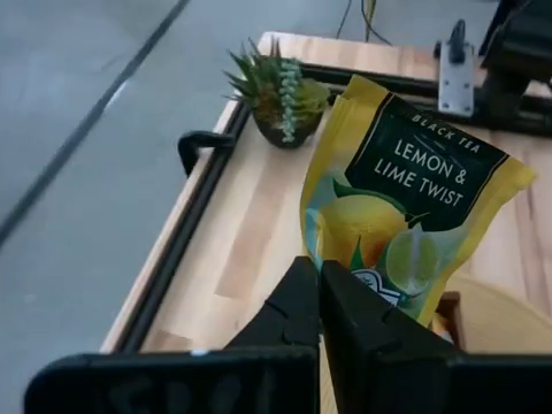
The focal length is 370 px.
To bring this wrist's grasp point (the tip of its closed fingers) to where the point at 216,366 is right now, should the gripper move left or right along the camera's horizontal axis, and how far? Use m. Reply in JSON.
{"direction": "left", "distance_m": 0.019}

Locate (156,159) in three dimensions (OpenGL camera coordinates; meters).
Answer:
(-0.539, 0.217, -1.711)

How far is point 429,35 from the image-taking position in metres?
2.111

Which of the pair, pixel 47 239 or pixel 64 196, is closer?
pixel 47 239

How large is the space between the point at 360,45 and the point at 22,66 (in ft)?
7.464

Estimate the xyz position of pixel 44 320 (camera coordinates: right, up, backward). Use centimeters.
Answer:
(-80.6, -39.5, -131.0)

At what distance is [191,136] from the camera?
518 mm

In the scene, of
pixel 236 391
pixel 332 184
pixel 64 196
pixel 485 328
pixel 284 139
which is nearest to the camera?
pixel 236 391

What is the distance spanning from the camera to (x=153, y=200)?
5.173ft

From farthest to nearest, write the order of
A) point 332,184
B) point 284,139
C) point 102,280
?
point 102,280, point 284,139, point 332,184

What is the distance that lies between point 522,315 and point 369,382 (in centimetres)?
41.8

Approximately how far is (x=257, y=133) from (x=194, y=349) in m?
0.316

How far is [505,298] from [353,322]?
412 mm

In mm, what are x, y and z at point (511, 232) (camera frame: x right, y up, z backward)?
(289, -32, -444)

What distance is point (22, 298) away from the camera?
4.467 ft

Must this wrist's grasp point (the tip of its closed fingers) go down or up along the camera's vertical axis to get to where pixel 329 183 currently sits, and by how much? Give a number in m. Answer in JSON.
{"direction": "up", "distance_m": 0.027}

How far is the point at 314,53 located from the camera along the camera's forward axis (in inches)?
26.24

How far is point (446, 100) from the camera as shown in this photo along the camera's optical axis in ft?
1.804

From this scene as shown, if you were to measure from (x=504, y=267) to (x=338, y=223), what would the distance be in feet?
1.305

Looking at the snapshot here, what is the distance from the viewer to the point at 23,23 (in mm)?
2451

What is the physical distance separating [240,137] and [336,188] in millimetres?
465

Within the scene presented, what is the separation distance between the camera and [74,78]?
2094mm

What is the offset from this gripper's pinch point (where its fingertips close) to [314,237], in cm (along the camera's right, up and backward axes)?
(-0.2, 1.1, -0.1)

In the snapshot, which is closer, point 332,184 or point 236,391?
point 236,391

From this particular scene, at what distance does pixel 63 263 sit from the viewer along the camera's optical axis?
1.431m

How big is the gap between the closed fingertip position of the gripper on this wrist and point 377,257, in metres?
0.021

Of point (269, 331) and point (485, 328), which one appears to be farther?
point (485, 328)
